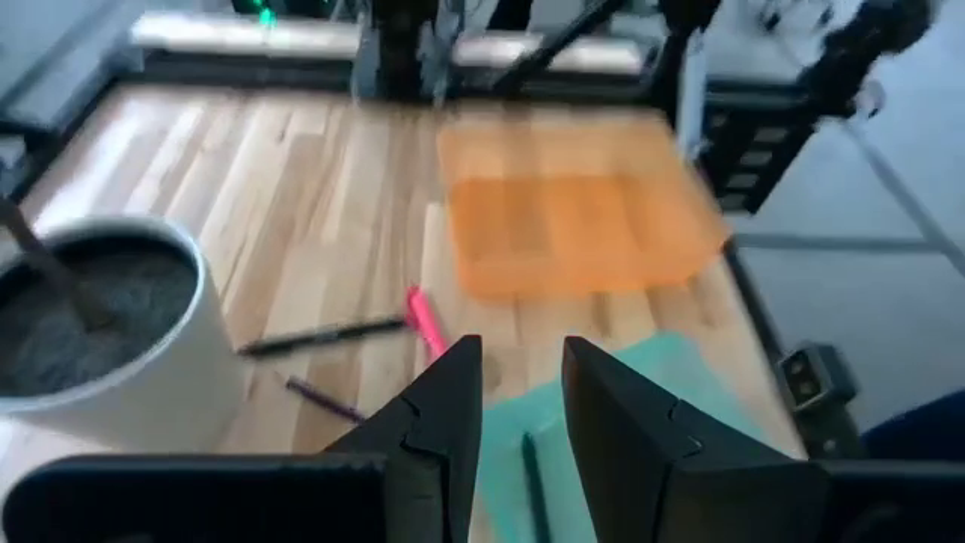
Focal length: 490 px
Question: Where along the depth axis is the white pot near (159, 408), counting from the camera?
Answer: 28.8 cm

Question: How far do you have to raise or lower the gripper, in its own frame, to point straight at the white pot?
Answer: 11.7 cm down

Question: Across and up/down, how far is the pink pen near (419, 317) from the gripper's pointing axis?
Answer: 7.0 cm to the left, 13.0 cm down

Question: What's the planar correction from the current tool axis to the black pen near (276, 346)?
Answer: 19.0 cm to the left, 14.3 cm down

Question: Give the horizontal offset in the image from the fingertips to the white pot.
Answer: 20.5 cm to the left

